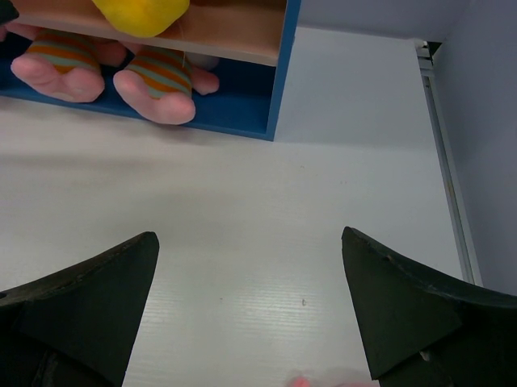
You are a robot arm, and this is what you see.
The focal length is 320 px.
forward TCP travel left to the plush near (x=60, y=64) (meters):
0.278
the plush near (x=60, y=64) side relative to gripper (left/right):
left
